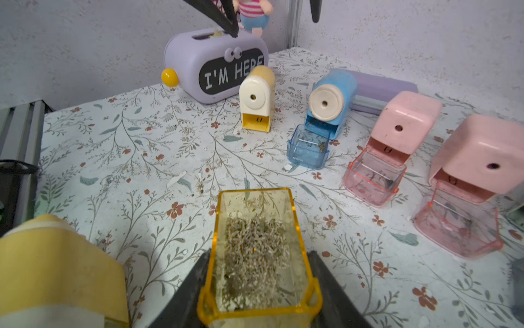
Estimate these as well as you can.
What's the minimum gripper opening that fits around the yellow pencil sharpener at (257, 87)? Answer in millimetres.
That'd be about 53 millimetres.
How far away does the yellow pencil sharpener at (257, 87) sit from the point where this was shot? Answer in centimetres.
Estimated at 25.8 centimetres.
